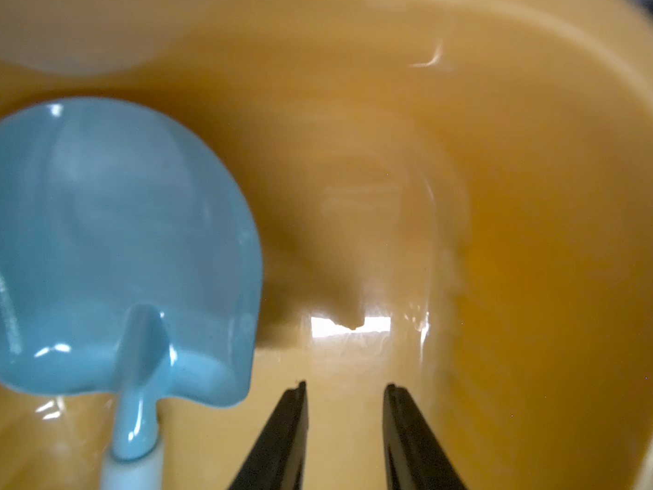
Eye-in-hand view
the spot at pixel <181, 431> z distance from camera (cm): 13
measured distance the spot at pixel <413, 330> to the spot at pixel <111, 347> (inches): 4
